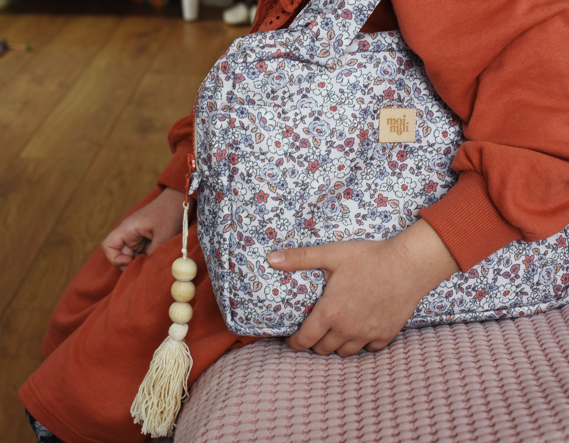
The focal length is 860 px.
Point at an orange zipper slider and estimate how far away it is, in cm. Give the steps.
Location: (189, 174)
Endpoints: (185, 205), (192, 153)
Apparent span = √((192 - 185)² + (205 - 153)²) = 52 px
Physical span ≈ 4.0 cm
Distance = focal length × physical span / apparent span = 860 × 4.0 / 52 = 66.2 cm
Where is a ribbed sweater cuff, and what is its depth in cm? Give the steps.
Location: (470, 221)
Endpoints: (452, 188), (488, 255)
Apparent span = √((488 - 452)² + (255 - 188)²) = 76 px
Physical span ≈ 5.5 cm
Distance = focal length × physical span / apparent span = 860 × 5.5 / 76 = 62.2 cm
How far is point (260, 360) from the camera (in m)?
0.660
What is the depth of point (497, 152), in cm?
60.7
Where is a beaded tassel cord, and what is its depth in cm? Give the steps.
Location: (169, 352)
Endpoints: (155, 437), (187, 177)
Apparent span = √((187 - 155)² + (437 - 177)²) = 262 px
Physical span ≈ 20.4 cm
Distance = focal length × physical span / apparent span = 860 × 20.4 / 262 = 67.0 cm
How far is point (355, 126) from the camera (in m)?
0.646
